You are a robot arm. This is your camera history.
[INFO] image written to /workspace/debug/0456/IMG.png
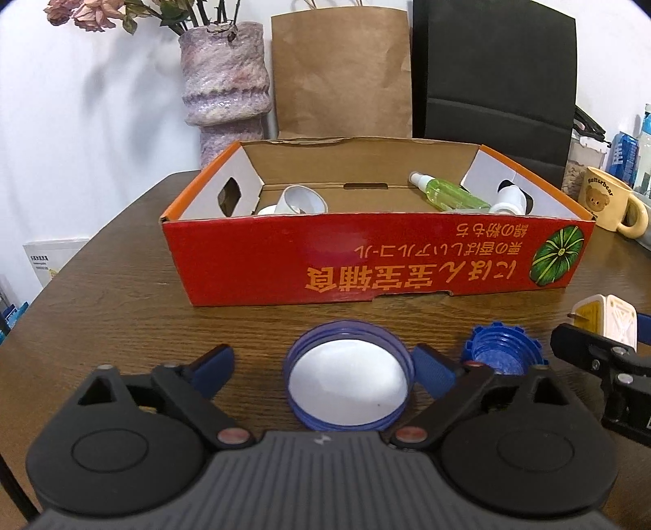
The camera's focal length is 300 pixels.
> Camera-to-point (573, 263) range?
19.5 centimetres
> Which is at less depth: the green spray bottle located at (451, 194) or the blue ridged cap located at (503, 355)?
the blue ridged cap
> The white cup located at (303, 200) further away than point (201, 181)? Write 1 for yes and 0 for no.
1
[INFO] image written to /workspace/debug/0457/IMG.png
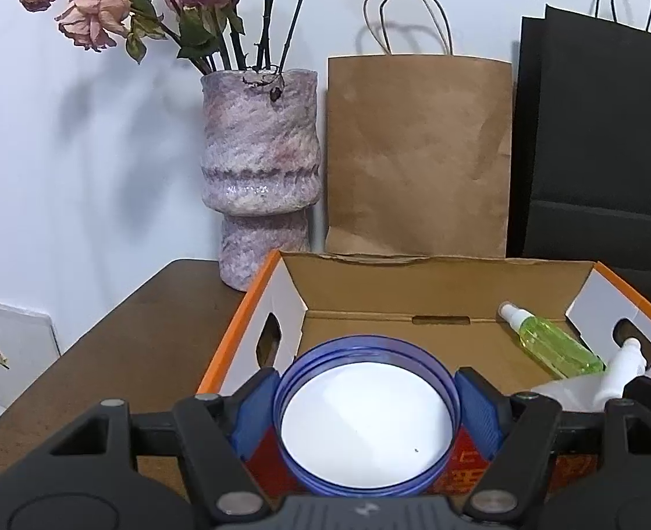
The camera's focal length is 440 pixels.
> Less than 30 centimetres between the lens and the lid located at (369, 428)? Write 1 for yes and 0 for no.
1
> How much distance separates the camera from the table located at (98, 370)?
33.9 centimetres
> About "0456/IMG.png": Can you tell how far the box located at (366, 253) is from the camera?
18.1 centimetres
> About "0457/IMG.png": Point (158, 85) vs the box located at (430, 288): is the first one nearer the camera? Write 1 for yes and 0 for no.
0
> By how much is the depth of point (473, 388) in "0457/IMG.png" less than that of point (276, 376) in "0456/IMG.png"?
3.9 centimetres
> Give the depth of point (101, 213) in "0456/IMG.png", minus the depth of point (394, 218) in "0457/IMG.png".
12.8 centimetres
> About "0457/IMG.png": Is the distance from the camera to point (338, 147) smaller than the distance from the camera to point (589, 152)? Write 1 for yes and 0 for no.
0
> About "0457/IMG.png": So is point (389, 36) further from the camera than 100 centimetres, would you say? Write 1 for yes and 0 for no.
0
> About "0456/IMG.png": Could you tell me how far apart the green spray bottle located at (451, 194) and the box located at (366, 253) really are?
19.5 centimetres
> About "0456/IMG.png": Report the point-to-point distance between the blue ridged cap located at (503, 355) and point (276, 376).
13.7 centimetres
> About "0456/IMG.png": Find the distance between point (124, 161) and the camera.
51.6 centimetres
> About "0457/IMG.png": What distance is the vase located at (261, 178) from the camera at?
42.1 centimetres
